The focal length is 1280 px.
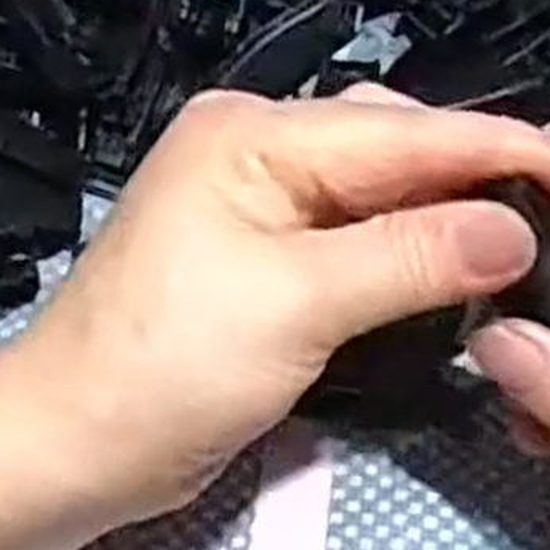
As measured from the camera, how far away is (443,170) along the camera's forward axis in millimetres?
246

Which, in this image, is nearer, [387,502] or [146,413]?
[146,413]

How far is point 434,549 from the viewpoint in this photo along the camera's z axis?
0.325 m

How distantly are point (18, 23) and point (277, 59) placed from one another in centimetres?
7.4

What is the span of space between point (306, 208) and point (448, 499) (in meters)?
0.117

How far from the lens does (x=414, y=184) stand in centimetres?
24.8

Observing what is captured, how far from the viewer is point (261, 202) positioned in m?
0.243

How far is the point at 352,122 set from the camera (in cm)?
24.6

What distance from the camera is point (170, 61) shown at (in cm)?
38.5

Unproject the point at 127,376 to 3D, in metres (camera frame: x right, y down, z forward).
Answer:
(-0.026, 0.018, 0.230)

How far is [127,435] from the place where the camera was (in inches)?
9.14

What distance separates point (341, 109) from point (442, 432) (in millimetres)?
125

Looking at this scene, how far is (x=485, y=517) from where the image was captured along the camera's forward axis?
1.082 ft

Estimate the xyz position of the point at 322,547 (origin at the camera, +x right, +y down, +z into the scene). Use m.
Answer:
(0.012, 0.067, 0.324)

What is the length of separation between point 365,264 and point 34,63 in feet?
0.510

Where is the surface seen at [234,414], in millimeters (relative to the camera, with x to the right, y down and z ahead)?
(-8, 26, 238)

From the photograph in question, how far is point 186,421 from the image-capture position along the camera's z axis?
23.5 centimetres

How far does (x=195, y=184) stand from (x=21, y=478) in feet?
0.203

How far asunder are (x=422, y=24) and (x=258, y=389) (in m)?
0.169
